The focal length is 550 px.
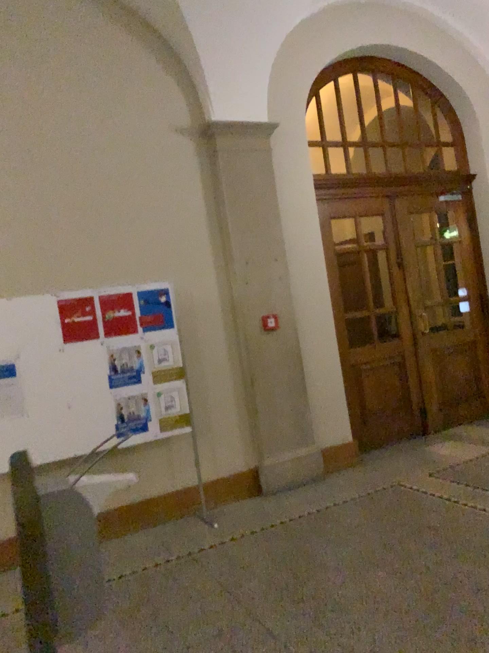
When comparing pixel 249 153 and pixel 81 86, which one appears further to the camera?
pixel 249 153

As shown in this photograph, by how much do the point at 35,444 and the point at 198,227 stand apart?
7.33 feet

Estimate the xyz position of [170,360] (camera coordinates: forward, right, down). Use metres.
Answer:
(4.30, -0.57, 0.32)

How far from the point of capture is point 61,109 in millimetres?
4375

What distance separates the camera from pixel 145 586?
10.8 ft

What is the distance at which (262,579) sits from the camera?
3.17m

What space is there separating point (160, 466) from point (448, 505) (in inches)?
87.2

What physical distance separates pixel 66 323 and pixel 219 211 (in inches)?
67.3

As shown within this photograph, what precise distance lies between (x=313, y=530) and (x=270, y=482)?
104 cm

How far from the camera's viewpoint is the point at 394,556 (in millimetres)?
3211

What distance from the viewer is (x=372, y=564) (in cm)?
316

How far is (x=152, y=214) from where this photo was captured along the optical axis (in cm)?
465

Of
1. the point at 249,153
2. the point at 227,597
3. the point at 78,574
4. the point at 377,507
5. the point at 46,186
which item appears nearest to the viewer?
the point at 78,574

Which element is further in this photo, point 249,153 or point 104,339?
point 249,153

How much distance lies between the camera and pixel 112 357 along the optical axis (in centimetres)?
414

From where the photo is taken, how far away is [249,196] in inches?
195

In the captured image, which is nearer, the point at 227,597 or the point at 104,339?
the point at 227,597

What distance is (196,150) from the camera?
4875 millimetres

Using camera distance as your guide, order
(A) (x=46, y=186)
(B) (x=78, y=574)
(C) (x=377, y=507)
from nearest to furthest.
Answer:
(B) (x=78, y=574) < (C) (x=377, y=507) < (A) (x=46, y=186)

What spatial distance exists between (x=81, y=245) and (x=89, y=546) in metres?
3.77

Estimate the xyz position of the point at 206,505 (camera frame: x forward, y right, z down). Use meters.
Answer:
(4.59, -0.31, 1.56)

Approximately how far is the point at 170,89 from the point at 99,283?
1868mm

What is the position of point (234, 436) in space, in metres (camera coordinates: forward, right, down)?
(4.84, -0.08, 1.04)
